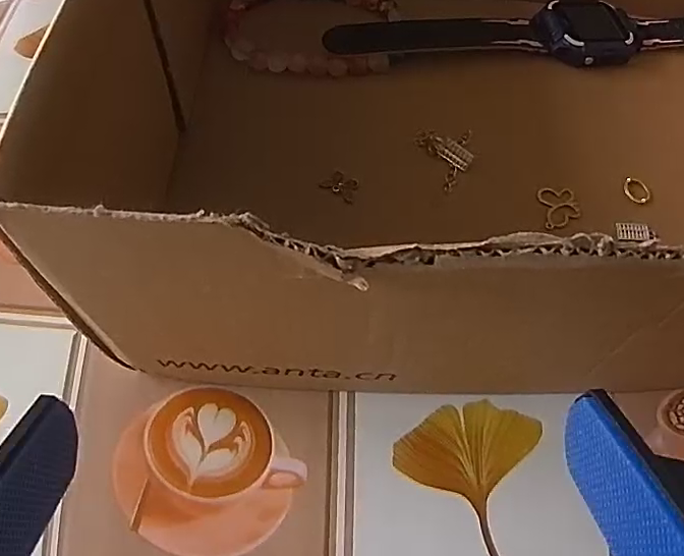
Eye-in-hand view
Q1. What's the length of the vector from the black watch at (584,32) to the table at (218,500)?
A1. 26.9 cm

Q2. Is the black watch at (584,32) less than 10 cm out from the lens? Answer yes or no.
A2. no

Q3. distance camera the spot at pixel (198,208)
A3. 24.9 cm

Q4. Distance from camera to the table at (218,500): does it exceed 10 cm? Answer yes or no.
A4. yes

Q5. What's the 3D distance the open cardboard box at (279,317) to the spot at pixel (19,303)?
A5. 13.6 cm

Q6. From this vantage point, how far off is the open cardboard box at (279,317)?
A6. 15.4 cm

